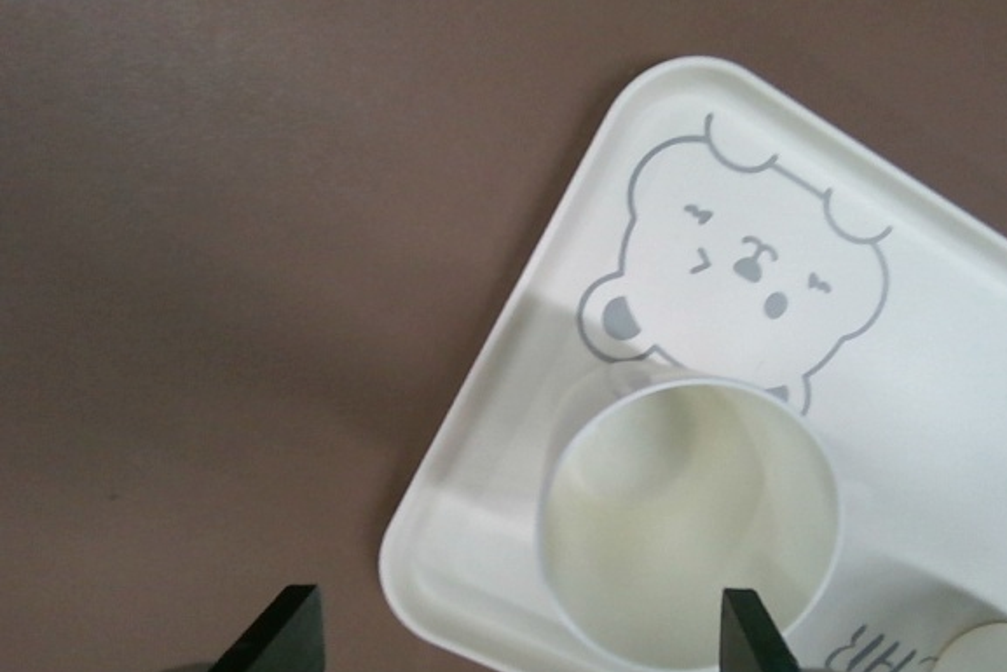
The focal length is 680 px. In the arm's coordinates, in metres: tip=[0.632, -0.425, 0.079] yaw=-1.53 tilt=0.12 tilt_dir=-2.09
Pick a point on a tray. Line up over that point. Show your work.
Tray: pixel (952, 365)
Spot straight below the gripper: (512, 510)
Offset right in the image ≈ 0.166 m
Offset up in the image ≈ 0.046 m
Image right, in the arm's axes = (cos(yaw), sin(yaw)) = (cos(-1.53), sin(-1.53)) = (0.041, -0.999)
Image up, in the arm's axes = (-sin(yaw), cos(yaw)) = (0.999, 0.041)
Move = offset right × image right + offset up × image up = 0.166 × (0.041, -0.999) + 0.046 × (0.999, 0.041) = (0.053, -0.164) m
New position = tip + move = (0.632, -0.425) + (0.053, -0.164) = (0.685, -0.589) m
Length of the move = √(0.053² + (-0.164)²) = 0.172 m
Lined up to begin with (within 0.02 m)? 0.172 ≥ 0.02, so no
